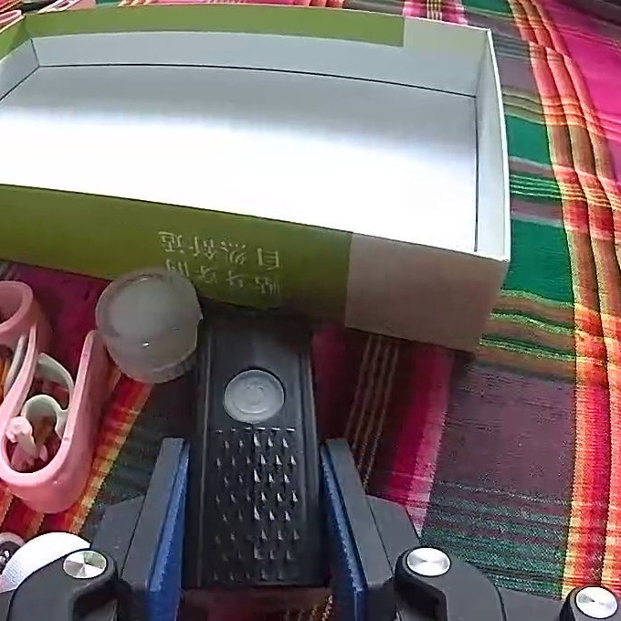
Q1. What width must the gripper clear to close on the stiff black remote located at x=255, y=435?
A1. Approximately 1 inch.

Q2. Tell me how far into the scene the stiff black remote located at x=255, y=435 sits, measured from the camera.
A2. Approximately 4 inches.

